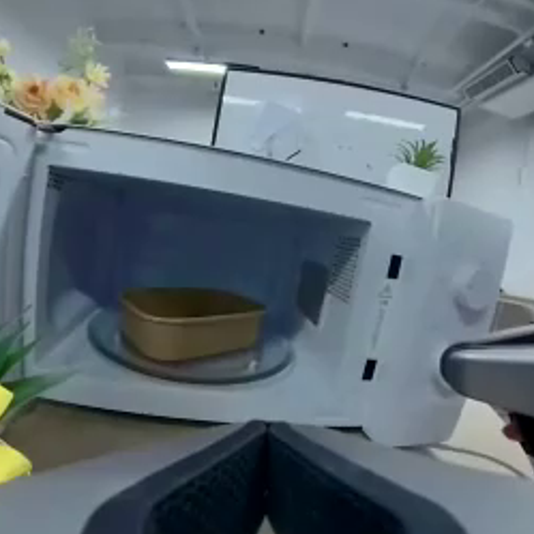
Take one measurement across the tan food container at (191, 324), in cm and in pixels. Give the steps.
Physical size ≈ 15.8 cm
Edge pixels: (121, 325), (260, 325)
Apparent size = 260 − 121 = 139 px
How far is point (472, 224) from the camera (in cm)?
25.8
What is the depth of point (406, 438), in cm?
28.5
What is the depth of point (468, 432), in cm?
34.6
